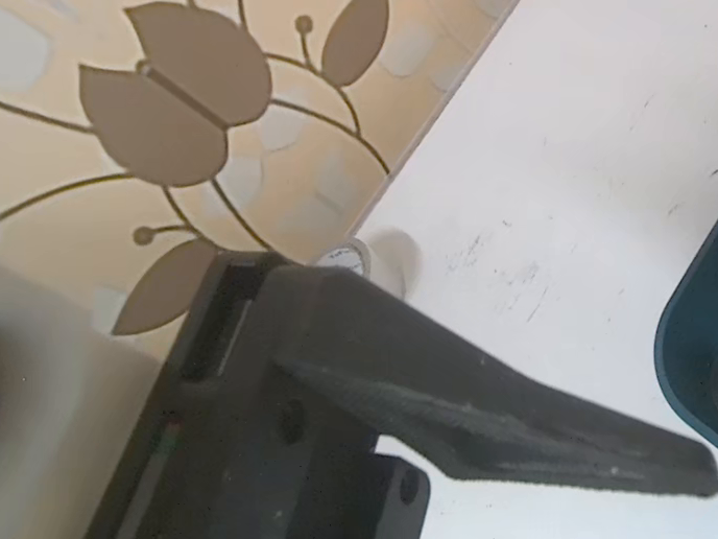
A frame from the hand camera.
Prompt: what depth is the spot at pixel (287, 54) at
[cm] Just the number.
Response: 70.7

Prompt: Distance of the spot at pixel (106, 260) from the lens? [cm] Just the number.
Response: 71.3

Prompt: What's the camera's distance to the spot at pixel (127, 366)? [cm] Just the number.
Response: 15.8

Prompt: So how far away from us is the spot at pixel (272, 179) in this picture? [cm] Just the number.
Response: 75.0

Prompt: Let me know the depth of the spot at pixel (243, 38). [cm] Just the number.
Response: 68.4

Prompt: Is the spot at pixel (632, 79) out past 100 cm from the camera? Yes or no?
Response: No.

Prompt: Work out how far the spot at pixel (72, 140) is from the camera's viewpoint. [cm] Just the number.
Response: 66.0

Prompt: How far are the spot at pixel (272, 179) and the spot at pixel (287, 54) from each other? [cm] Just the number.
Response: 11.7

